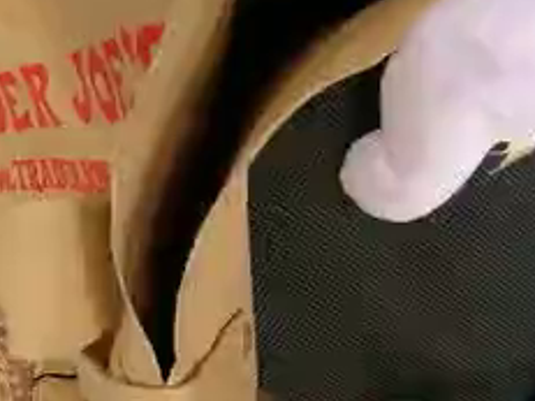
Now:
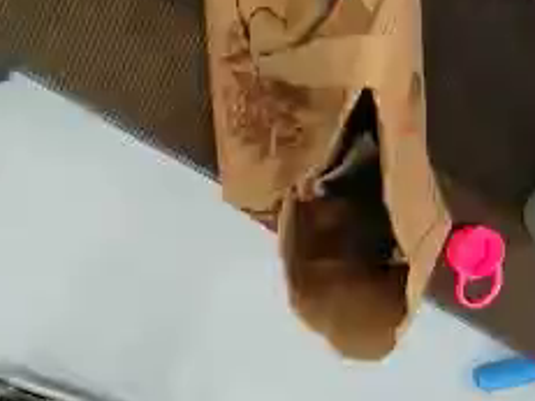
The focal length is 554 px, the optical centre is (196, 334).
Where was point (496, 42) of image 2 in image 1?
[343, 258]
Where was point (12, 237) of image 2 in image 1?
out of view
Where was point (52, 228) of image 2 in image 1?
out of view
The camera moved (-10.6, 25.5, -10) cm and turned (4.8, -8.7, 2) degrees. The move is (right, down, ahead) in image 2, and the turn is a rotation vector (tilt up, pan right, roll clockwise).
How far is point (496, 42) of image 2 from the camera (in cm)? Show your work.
In image 1: (343, 258)
Lens distortion: small
Without the rotation = (343, 258) rotated by (-4.8, 8.7, -2) degrees = (434, 295)
Disparity in y = 295 - 42 = 253 px
Pixels from centre = 295 - 334 = -39 px
Depth = (focal length × move down - pixels from centre × move ahead) / disparity = (554 × 25.5 - (-39) × (-10)) / 253 = (14127 - 390) / 253 = 13737 / 253 = 54.3 cm
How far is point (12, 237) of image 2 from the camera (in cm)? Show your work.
In image 1: out of view, so can't triangulate
Depth by eye ≈ 116.6 cm
